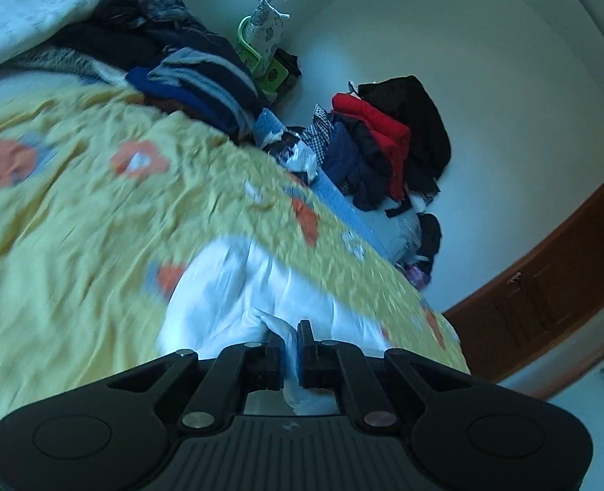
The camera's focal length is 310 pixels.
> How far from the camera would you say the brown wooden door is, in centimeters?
185.3 cm.
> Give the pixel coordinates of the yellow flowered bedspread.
(66, 236)
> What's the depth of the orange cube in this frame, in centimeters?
No orange cube in view.
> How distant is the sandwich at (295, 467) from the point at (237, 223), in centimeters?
Sandwich not visible.
